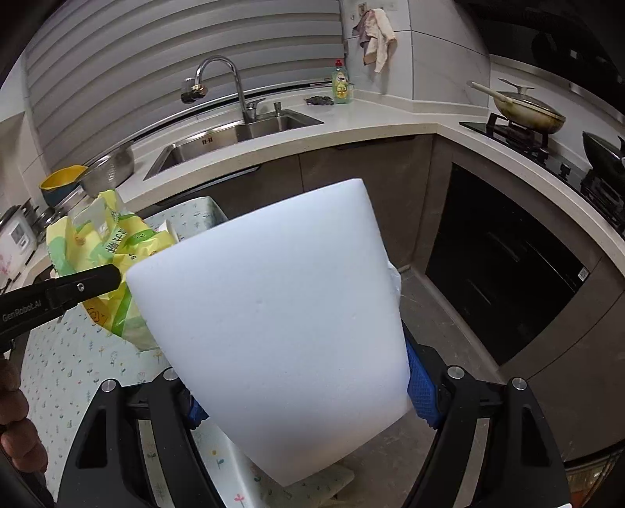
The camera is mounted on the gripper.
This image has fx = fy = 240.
Prompt: Kindly provide the distance between the spot at column 151, row 155 and the white foam block at column 273, row 312.
Response: 107.3cm

Prompt: Kindly provide the distance between the spot at column 339, row 109 and the spot at column 314, row 378.
Response: 97.7cm

Prompt: Kindly provide the distance between the spot at column 319, row 393 and the spot at column 365, row 416.
Response: 2.9cm

Prompt: Kindly provide the distance between the spot at column 445, row 120 and the spot at column 206, row 117.
Response: 98.9cm

Prompt: How far away from the viewer does the spot at column 206, row 117 sit?
Response: 86.7cm

